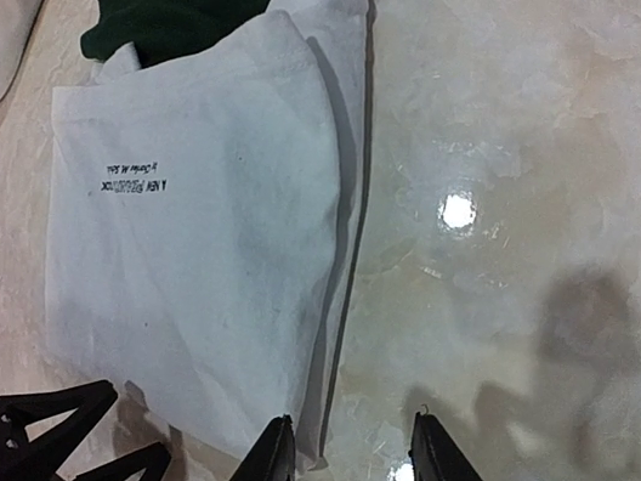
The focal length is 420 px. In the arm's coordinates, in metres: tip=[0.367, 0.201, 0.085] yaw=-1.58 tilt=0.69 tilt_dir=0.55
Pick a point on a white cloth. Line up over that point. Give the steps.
White cloth: pixel (198, 260)
Going straight down, the gripper lands at: (425, 370)
Offset right in the picture ≈ -0.097 m
Offset up in the picture ≈ 0.048 m
Picture right, in the arm's axes = (cos(yaw), sin(yaw)) = (cos(-1.58), sin(-1.58)) = (-0.009, -1.000)
Picture up, in the arm's axes = (-sin(yaw), cos(yaw)) = (1.000, -0.009)
Move = offset right × picture right + offset up × picture up = -0.097 × (-0.009, -1.000) + 0.048 × (1.000, -0.009) = (0.049, 0.097) m
Goal = tip + move = (0.367, 0.201) + (0.049, 0.097) = (0.416, 0.298) m
Length of the move = √(0.049² + 0.097²) = 0.109 m
Already lined up (within 0.02 m)? 0.109 ≥ 0.02, so no
